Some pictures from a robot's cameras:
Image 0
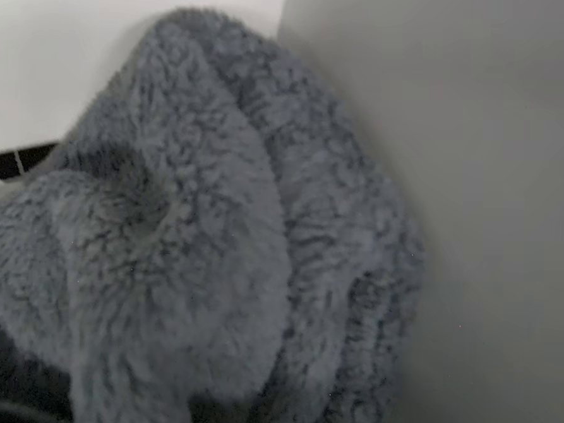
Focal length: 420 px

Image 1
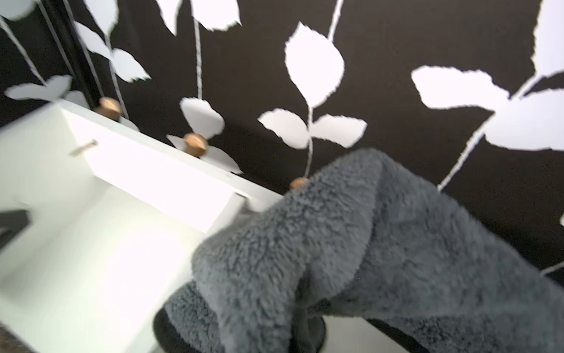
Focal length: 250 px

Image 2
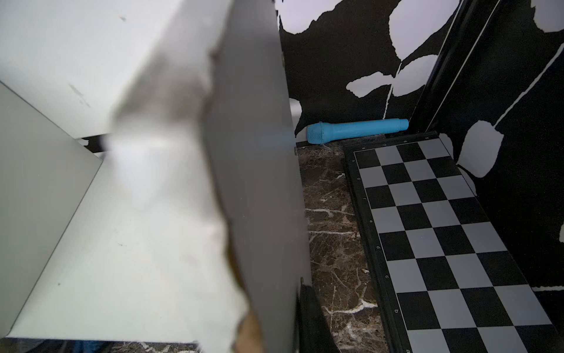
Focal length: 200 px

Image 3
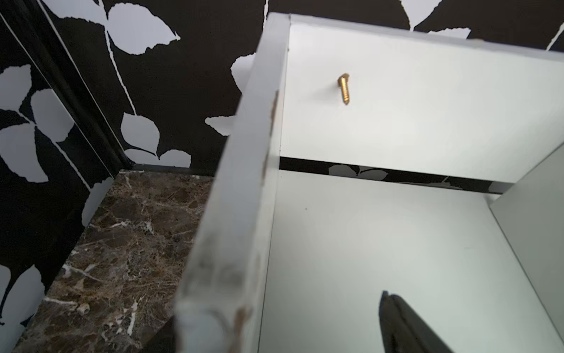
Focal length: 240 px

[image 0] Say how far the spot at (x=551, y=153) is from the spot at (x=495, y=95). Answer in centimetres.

1.2

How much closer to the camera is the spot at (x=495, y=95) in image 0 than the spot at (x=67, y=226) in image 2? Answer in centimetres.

9.3

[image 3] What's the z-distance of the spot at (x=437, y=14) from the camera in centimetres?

29.8

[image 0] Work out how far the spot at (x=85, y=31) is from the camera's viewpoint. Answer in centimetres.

9.8

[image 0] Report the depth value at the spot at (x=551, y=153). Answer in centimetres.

7.8

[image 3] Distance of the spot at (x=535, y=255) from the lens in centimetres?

15.7

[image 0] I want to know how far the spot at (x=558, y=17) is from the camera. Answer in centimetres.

7.2

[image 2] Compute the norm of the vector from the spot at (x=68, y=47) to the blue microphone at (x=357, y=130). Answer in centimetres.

46.2

